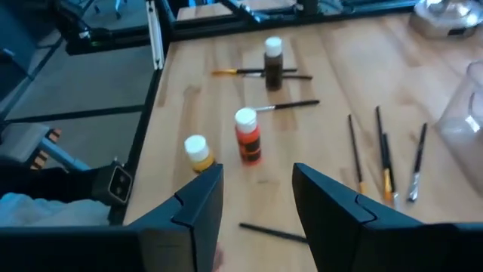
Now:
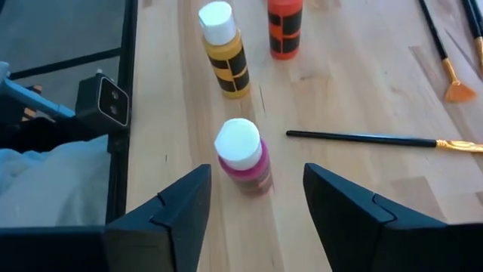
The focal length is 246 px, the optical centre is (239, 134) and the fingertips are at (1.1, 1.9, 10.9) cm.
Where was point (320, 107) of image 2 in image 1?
[267, 207]
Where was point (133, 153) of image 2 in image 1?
[126, 222]
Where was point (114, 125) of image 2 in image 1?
[116, 201]
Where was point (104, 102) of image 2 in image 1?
[113, 185]
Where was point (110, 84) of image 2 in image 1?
[120, 171]
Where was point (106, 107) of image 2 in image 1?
[114, 188]
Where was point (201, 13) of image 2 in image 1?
[187, 142]
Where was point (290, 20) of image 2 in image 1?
[250, 144]
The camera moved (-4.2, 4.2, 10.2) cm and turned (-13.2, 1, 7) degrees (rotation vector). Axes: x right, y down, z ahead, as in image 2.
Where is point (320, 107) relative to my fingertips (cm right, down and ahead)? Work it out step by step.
Same point in image 1: (267, 207)
Lens distortion: small
Without the rotation = (267, 207) rotated by (13.2, -1, -7) degrees = (267, 145)
Shift in x = 267 - 320 = -53 px
Pixels from centre = 267 - 239 = 28 px
Depth = (focal length * move right - pixels from centre * move ahead) / shift = (246 * (-4.2) - 28 * 10.2) / (-53) = (-1033.2 - 285.6) / (-53) = -1318.8 / (-53) = 24.9 cm
Right of the camera = (x - centre x) * depth / focal length = (320 - 239) * 24.9 / 246 = 8.2 cm
Down from the camera = (y - centre y) * depth / focal length = (107 - 134) * 24.9 / 246 = -2.7 cm
From the fingertips = (right, down, depth) - fingertips = (8.2, -2.7, 24.9) - (1.1, 1.9, 10.9) = (7.1, -4.6, 14.0) cm
Between the fingers? no
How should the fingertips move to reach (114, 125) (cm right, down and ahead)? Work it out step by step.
Same point in image 1: (116, 201)
Lens distortion: small
Without the rotation = (116, 201) rotated by (13.2, -1, -7) degrees = (121, 157)
Shift in y = 157 - 125 = 32 px
Pixels from centre = 157 - 134 = 23 px
Depth = (focal length * move down - pixels from centre * move ahead) / shift = (246 * 4.2 - 23 * 10.2) / 32 = (1033.2 - 234.6) / 32 = 798.6 / 32 = 25.0 cm
Right of the camera = (x - centre x) * depth / focal length = (114 - 239) * 25.0 / 246 = -12.7 cm
Down from the camera = (y - centre y) * depth / focal length = (125 - 134) * 25.0 / 246 = -0.9 cm
From the fingertips = (right, down, depth) - fingertips = (-12.7, -0.9, 25.0) - (1.1, 1.9, 10.9) = (-13.8, -2.8, 14.1) cm
Between the fingers? no
